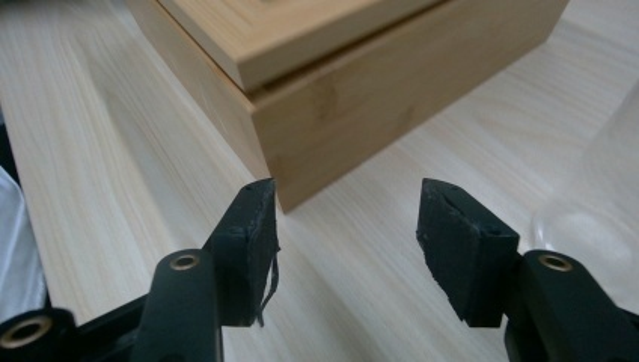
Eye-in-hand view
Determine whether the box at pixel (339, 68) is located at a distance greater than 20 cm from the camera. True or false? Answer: False
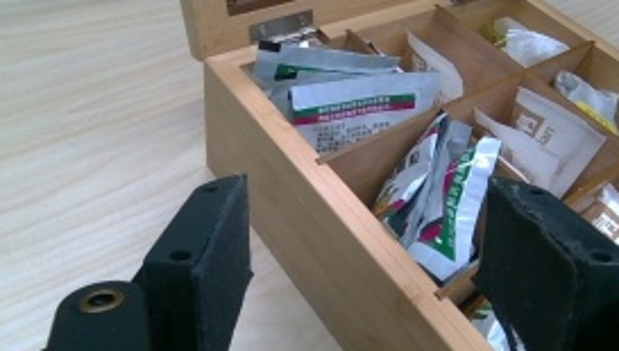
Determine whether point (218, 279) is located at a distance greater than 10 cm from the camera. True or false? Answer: False
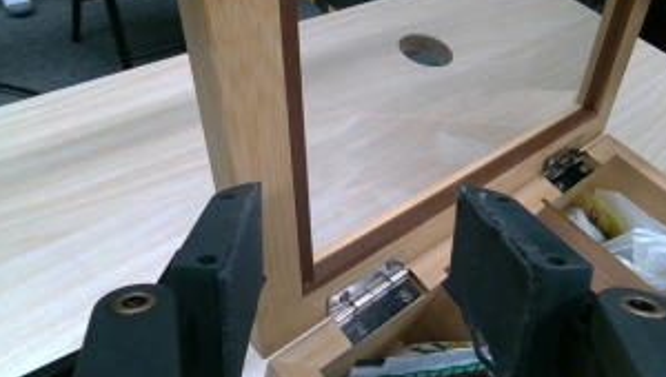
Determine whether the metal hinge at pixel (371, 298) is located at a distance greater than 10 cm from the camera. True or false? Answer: True
